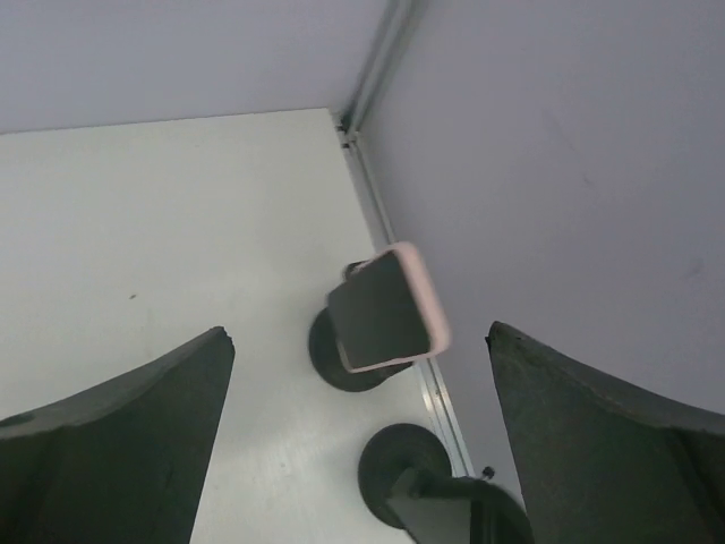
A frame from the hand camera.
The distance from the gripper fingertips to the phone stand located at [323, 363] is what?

378mm

